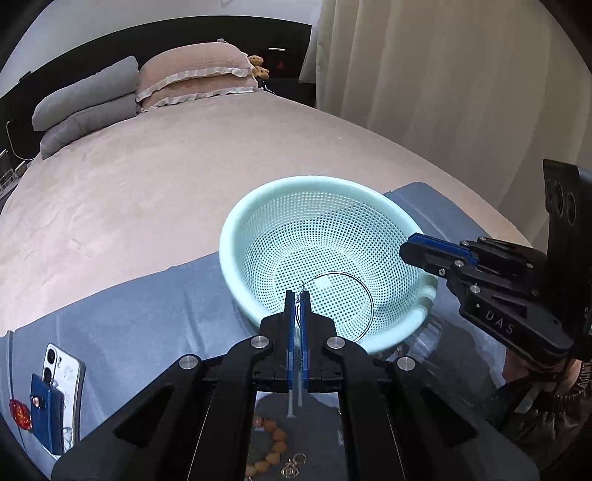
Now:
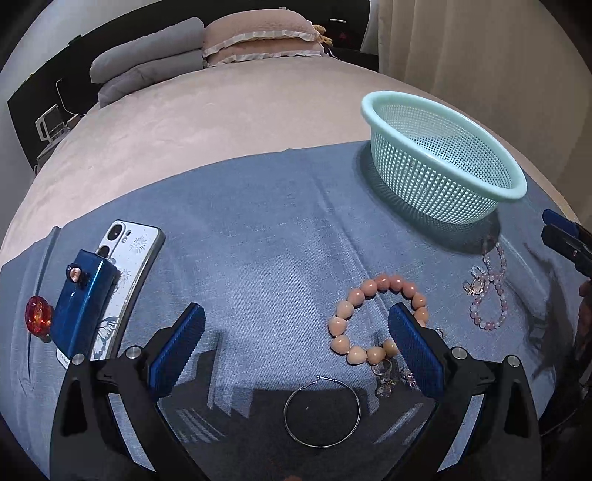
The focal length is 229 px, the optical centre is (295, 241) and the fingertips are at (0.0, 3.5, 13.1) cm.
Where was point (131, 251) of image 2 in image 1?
[65, 377]
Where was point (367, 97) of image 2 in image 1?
[235, 209]
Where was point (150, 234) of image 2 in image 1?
[73, 365]
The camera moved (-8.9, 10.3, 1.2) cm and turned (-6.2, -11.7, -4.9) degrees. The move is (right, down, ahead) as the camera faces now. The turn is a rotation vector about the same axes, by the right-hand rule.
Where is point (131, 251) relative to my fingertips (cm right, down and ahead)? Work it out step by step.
Same point in image 1: (65, 377)
Lens distortion: too large to triangulate
Depth ≈ 16.2 cm
Right of the camera ≈ -14.4 cm
Down from the camera ≈ 0.8 cm
From the fingertips = (right, down, depth) − fingertips = (-14.4, 0.8, 16.2) − (0.0, 3.5, 13.1) = (-14.4, -2.7, 3.1) cm
Between the fingers? no
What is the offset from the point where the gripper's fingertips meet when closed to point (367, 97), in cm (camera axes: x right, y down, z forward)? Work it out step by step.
Same point in image 1: (235, 209)
Lens distortion: too large to triangulate
Depth ≈ 20.6 cm
Right of the camera ≈ 7.9 cm
Down from the camera ≈ -15.9 cm
From the fingertips = (right, down, depth) − fingertips = (7.9, -15.9, 20.6) − (0.0, 3.5, 13.1) = (7.9, -19.4, 7.5) cm
Between the fingers? no
